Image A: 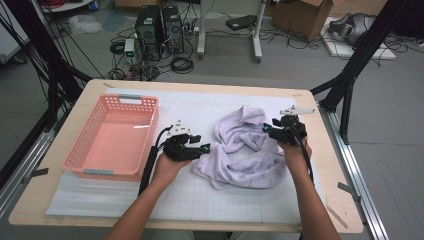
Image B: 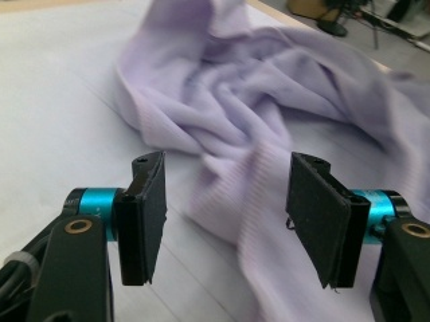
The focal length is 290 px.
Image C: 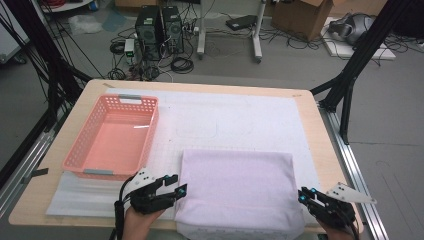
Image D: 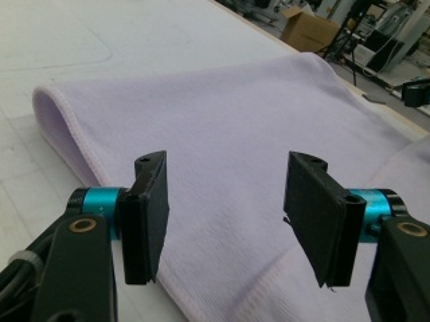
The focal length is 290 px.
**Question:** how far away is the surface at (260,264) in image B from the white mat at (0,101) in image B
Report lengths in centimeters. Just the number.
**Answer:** 20.0

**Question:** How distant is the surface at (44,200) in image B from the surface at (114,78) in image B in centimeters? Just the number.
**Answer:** 12.9

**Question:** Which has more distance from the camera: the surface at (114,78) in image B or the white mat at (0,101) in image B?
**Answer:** surface at (114,78) in image B

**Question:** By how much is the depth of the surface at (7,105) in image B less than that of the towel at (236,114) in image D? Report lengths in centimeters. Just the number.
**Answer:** 8.1

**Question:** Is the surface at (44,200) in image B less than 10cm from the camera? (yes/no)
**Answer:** No.

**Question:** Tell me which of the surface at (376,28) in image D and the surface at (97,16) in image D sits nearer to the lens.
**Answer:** surface at (97,16) in image D

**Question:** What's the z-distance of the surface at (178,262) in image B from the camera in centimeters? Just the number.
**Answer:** 15.1

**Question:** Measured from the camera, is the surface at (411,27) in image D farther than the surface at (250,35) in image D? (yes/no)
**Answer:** Yes.

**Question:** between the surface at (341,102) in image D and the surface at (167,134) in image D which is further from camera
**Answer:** surface at (341,102) in image D

